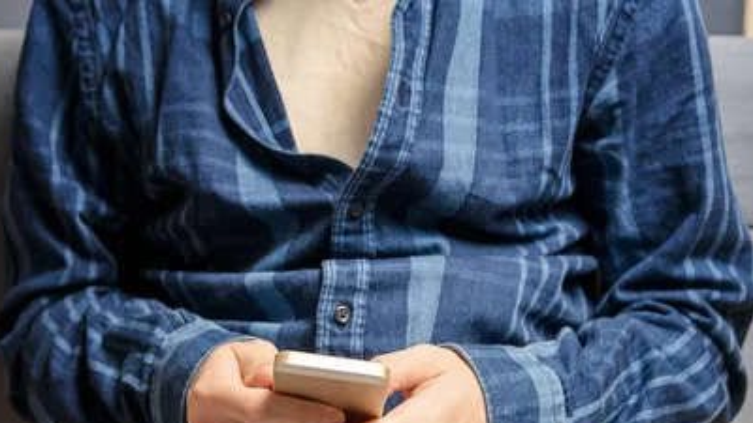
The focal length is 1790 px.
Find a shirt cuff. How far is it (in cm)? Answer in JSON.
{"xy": [516, 412], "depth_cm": 113.8}
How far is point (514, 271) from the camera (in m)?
1.235
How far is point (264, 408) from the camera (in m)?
1.092
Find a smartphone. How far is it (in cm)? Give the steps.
Position in the image: (334, 382)
Edges: (275, 365), (386, 399)
Apparent span = √((386 − 275)² + (399 − 365)²) = 116 px
True span ≈ 6.7 cm
Depth = focal length × true span ÷ apparent span = 1790 × 6.7 ÷ 116 = 103.4 cm
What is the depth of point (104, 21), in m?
1.259
